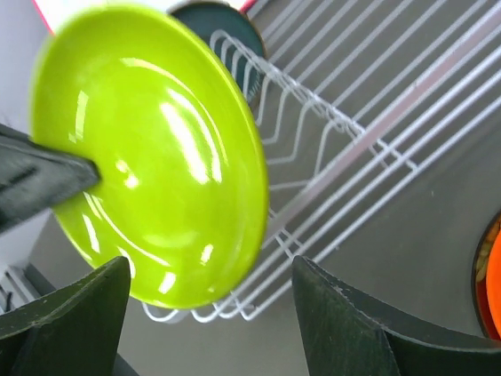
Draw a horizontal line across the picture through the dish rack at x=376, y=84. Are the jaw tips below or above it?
Below.
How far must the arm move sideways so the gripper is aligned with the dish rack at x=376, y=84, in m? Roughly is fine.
Right 0.15 metres.
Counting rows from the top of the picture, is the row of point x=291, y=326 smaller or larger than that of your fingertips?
Larger.
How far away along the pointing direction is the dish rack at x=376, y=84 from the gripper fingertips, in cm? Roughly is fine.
22 centimetres.
